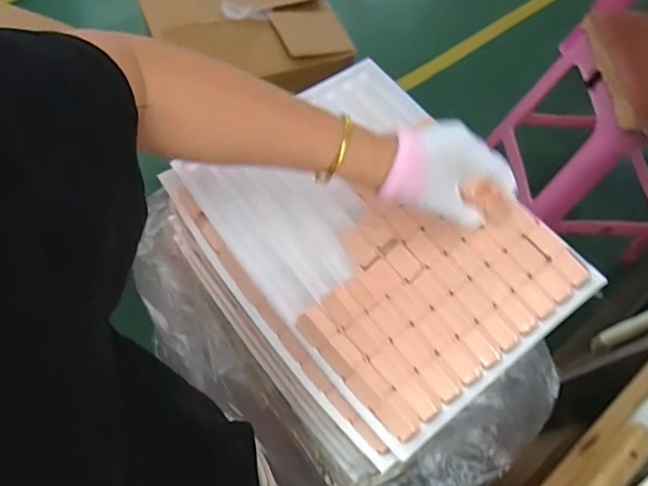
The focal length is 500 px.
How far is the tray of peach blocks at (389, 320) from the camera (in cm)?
55.4
